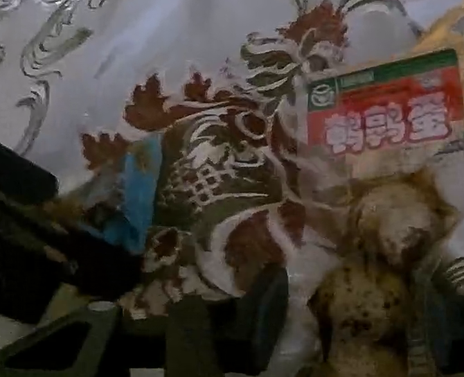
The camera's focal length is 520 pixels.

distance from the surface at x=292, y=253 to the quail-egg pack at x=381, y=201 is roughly 0.043 m
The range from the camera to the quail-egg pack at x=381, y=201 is 0.136 m.
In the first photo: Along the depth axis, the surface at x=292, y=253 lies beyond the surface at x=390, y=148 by 0.022 m.
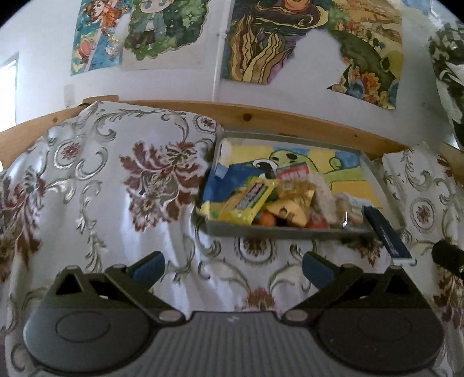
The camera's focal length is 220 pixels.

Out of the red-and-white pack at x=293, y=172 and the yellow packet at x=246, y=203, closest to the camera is the yellow packet.
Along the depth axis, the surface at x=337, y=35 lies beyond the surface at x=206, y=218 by 0.110 m.
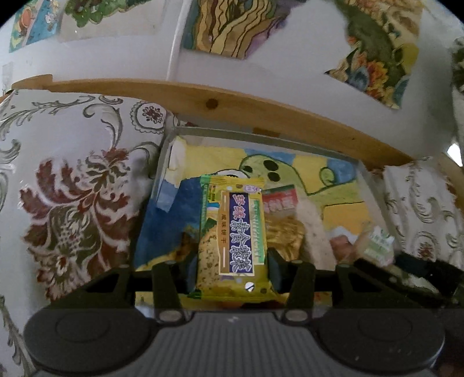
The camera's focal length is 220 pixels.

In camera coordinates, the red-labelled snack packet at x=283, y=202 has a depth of 0.251 m.
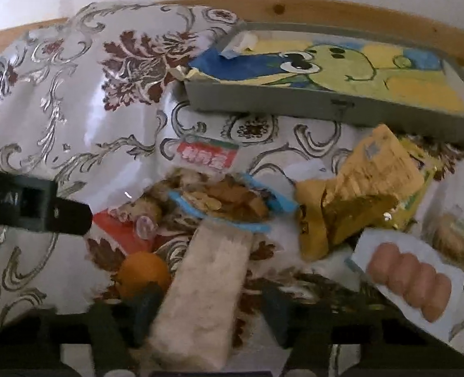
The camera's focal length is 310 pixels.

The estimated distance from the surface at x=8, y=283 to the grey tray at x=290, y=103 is 0.282 m.
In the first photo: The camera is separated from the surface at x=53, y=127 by 0.232 m.
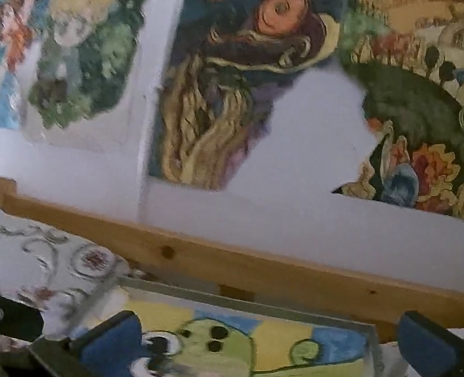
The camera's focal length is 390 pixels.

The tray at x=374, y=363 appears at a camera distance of 0.371 m.
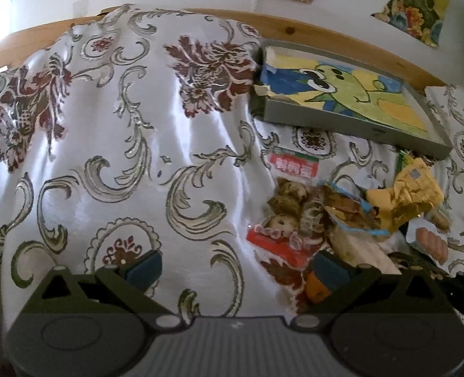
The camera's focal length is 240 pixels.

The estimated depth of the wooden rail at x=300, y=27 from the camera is 0.413 m.
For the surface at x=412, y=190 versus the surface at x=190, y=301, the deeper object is the surface at x=412, y=190.
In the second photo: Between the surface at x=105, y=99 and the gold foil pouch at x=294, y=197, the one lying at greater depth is the surface at x=105, y=99.
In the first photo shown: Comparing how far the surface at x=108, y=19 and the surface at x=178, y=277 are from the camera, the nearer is the surface at x=178, y=277.
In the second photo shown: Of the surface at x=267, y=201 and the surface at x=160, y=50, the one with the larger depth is the surface at x=160, y=50.
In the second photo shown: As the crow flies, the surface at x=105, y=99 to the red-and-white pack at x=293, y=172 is 0.521 m.
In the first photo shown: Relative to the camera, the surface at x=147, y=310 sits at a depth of 0.172 m.
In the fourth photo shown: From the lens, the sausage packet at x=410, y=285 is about 0.156 m away.
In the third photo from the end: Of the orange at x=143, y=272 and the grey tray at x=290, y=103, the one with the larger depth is the grey tray.
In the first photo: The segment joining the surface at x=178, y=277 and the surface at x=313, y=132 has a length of 0.068 m.
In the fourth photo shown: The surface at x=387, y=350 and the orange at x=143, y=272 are 0.139 m apart.
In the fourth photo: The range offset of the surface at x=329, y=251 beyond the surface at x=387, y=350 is 0.145 m.
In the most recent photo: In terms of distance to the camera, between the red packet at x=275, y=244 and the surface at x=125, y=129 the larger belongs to the surface at x=125, y=129.
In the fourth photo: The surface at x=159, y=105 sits 0.329 m from the camera.
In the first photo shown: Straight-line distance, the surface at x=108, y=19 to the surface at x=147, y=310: 0.174 m.
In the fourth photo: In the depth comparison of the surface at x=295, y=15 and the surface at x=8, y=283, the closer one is the surface at x=8, y=283.
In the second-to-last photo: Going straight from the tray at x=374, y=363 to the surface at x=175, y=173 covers 0.381 m.
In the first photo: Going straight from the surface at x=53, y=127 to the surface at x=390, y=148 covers 0.157 m.
